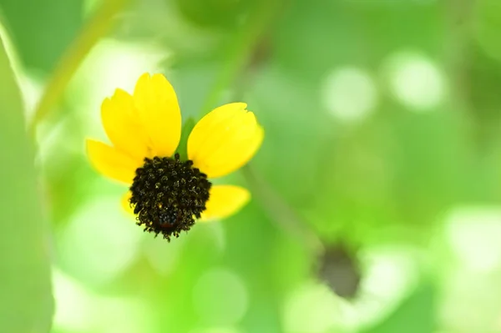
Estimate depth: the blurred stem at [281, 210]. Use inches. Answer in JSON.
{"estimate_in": 7.3}
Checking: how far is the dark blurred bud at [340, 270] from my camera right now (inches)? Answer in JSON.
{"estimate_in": 6.8}
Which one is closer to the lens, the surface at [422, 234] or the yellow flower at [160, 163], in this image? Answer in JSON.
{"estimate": "yellow flower at [160, 163]"}
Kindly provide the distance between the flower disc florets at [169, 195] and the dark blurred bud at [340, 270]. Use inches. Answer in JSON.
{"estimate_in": 1.8}
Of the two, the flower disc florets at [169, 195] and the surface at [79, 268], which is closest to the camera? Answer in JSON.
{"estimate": "flower disc florets at [169, 195]"}
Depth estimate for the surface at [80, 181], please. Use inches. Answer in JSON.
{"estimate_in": 7.6}
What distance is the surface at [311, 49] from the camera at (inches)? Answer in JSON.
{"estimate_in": 7.8}
